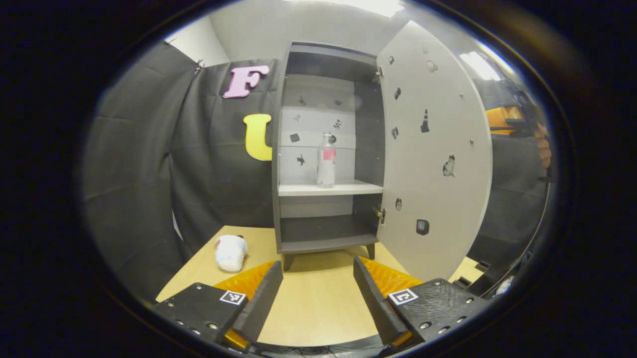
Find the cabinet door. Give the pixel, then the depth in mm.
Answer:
(433, 149), 283 mm

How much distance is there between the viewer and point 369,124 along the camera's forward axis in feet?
1.982

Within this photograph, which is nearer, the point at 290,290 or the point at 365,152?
the point at 290,290

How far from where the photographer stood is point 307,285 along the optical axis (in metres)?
0.425

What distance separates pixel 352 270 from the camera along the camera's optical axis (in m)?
0.507

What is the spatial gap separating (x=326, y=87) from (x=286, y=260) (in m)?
0.924

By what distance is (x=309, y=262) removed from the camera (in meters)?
0.574

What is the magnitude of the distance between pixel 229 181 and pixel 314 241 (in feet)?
2.159

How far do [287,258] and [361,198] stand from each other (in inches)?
16.88

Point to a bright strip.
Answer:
(480,65)

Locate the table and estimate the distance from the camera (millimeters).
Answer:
(319, 298), 361 millimeters

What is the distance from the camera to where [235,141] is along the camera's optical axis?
837 mm

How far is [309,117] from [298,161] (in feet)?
0.821

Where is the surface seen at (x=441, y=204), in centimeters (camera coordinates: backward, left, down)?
(-26.3, -26.8, 5.5)

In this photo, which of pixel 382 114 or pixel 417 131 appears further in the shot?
pixel 382 114

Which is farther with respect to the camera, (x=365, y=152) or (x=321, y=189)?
(x=365, y=152)

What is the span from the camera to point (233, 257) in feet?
1.428

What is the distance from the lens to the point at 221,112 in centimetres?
79.0

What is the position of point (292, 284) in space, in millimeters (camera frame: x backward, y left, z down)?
(-424, 84, 394)

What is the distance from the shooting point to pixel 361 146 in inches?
27.76
